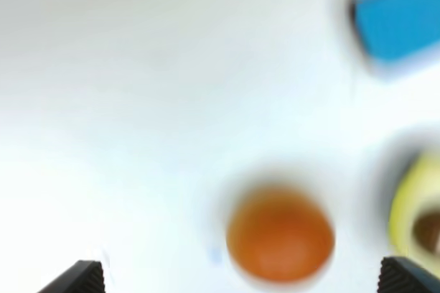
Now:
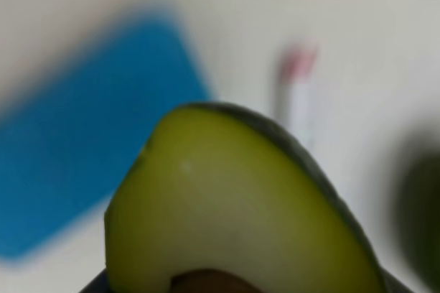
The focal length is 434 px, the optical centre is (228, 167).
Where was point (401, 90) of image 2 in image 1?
out of view
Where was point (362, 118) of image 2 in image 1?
out of view
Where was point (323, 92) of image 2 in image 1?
out of view
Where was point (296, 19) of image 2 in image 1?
out of view
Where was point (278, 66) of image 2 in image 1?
out of view
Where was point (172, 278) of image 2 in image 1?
moved
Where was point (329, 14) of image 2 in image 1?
out of view
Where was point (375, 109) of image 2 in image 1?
out of view
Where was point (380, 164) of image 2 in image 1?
out of view
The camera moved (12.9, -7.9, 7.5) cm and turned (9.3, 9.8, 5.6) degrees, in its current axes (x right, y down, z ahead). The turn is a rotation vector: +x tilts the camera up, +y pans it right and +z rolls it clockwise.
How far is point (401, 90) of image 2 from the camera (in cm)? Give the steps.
Same point in image 1: out of view, so can't triangulate
Estimated depth ≈ 25.4 cm
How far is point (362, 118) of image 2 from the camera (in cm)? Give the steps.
Same point in image 1: out of view, so can't triangulate
Estimated depth ≈ 25.0 cm
